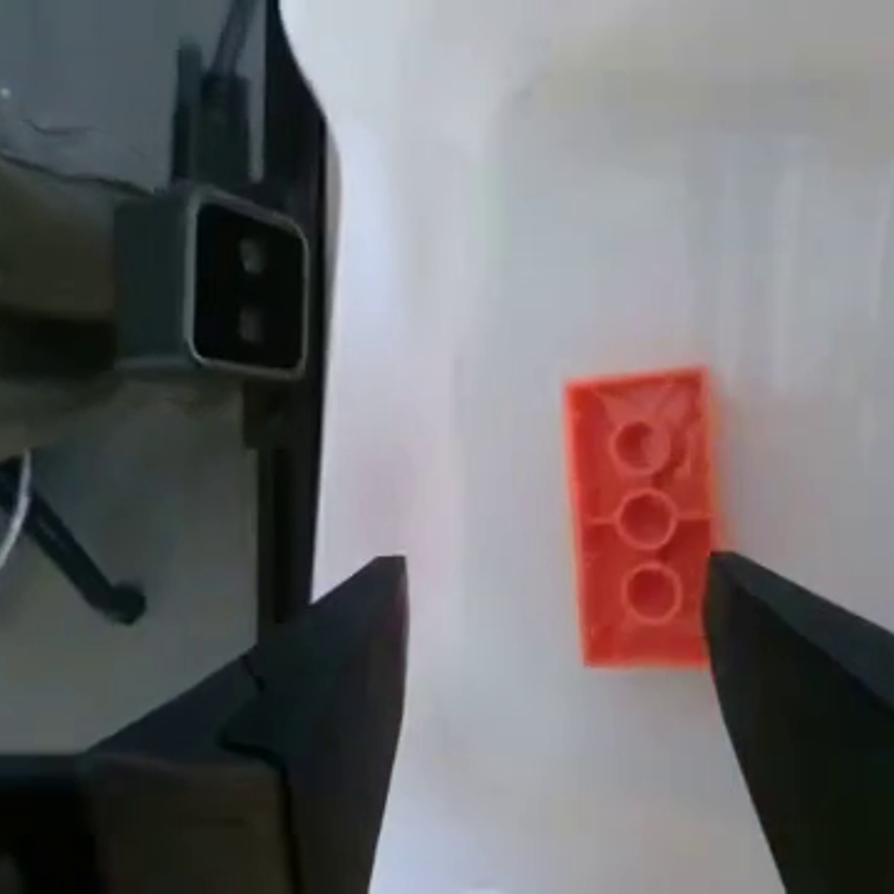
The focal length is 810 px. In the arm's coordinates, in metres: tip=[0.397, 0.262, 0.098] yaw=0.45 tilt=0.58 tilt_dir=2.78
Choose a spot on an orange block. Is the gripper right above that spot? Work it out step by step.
Orange block: at (639, 423)
Spot straight below the gripper: (651, 556)
Gap right in the picture: about -0.003 m
Gap up in the picture: about 0.027 m
Picture right, in the arm's axes = (cos(yaw), sin(yaw)) = (cos(0.45), sin(0.45)) = (0.900, 0.435)
Picture up, in the arm's axes = (-sin(yaw), cos(yaw)) = (-0.435, 0.900)
Move = gap right * picture right + gap up * picture up = -0.003 * (0.900, 0.435) + 0.027 * (-0.435, 0.900) = (-0.014, 0.023) m
Target = tip + move = (0.397, 0.262) + (-0.014, 0.023) = (0.383, 0.285) m
Length of the move = sqrt((-0.014)^2 + 0.023^2) = 0.027 m
Lined up (within 0.02 m)? 0.027 >= 0.02, so no
